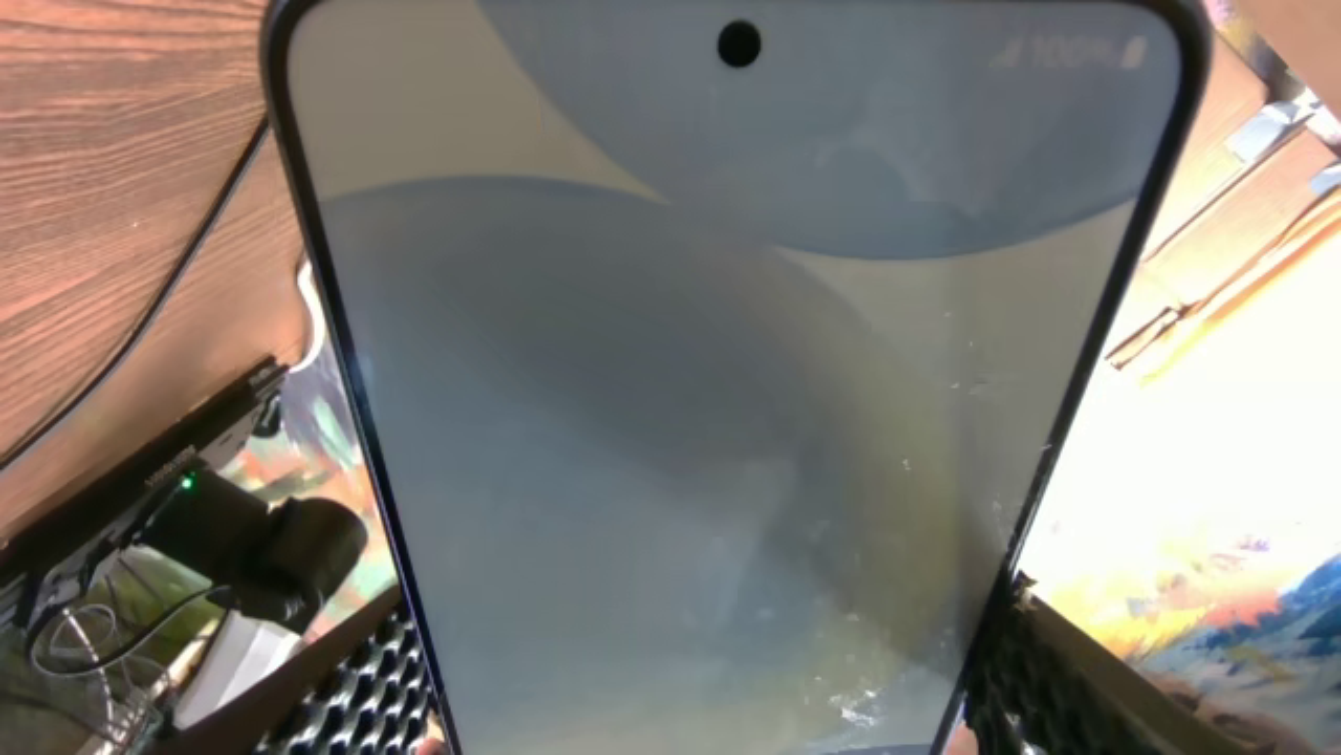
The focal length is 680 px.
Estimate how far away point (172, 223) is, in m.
0.330
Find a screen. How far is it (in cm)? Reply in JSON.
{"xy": [734, 422], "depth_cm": 6.6}
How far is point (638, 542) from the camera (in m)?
0.073
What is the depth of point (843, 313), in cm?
6.0
